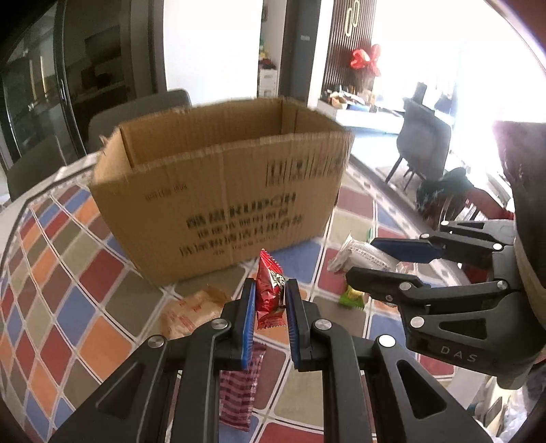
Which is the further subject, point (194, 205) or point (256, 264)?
point (256, 264)

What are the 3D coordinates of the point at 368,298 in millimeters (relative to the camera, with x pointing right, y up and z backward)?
(117, -80, -222)

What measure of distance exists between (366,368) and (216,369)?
57mm

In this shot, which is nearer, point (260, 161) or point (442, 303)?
point (442, 303)

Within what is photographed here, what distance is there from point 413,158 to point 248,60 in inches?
48.63

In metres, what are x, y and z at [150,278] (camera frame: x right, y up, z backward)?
(-0.126, -0.049, -0.192)

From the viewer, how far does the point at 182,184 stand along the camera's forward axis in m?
0.13

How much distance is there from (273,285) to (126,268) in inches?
8.71

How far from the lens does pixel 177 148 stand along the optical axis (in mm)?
239

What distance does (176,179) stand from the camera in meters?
0.13

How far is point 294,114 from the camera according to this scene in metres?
0.24

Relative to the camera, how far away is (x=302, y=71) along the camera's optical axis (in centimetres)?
229.9

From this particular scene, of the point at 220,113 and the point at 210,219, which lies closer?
the point at 210,219

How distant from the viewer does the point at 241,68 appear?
1023 millimetres

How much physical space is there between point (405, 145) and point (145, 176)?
1482 mm

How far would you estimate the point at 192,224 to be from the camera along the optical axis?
16.5 centimetres

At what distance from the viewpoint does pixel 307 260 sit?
0.837 feet

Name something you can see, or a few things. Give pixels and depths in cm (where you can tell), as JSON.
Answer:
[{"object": "small red packet", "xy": [270, 293], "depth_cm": 11.1}, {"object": "striped packet", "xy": [239, 392], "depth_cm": 14.7}, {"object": "green sweet", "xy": [351, 296], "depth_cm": 21.0}, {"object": "tablecloth", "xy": [51, 273]}, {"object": "tan packet", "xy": [191, 315], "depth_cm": 16.0}]
